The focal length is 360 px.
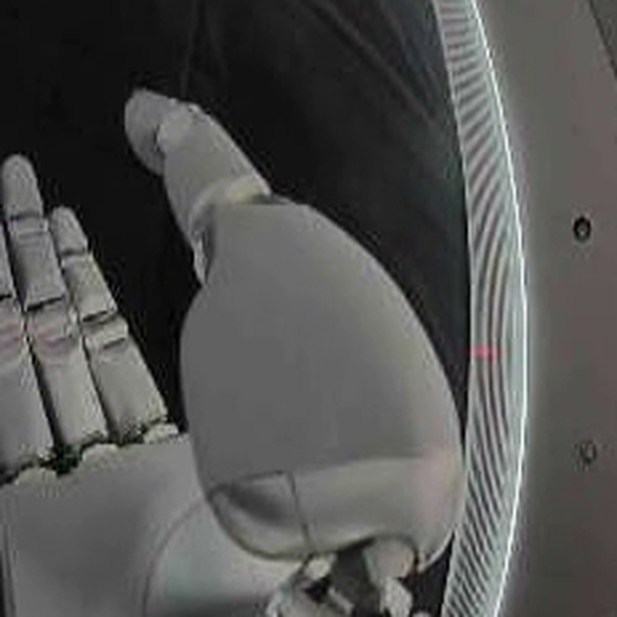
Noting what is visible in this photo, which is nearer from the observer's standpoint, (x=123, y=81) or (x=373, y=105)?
(x=123, y=81)

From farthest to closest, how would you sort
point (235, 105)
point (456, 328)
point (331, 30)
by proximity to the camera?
point (456, 328) > point (331, 30) > point (235, 105)

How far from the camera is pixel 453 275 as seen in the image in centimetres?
121.0

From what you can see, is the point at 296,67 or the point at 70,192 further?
the point at 296,67

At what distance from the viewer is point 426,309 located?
3.536ft

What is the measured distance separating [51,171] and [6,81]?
143mm

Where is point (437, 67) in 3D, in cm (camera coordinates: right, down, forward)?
(55.9, -71.6, 130.0)

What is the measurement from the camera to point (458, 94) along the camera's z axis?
1.358 m

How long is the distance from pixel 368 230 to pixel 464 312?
55.3cm

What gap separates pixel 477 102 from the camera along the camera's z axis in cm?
144.3

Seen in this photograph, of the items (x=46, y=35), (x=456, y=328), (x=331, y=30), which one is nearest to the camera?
(x=46, y=35)

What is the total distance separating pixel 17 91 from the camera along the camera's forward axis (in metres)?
0.368

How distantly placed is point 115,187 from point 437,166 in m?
1.045

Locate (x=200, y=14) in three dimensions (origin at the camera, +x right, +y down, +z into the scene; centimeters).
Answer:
(-19.2, -48.0, 60.8)

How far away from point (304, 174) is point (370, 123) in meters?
0.305

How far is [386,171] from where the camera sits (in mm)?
978

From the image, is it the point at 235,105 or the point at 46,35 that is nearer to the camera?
the point at 46,35

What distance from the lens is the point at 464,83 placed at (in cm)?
140.0

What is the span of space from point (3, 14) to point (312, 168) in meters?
0.664

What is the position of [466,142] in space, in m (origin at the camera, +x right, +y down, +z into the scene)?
(0.652, -0.482, 1.345)

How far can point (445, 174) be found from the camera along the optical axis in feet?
4.007

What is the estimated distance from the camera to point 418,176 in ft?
3.586

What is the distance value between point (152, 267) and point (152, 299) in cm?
4.2
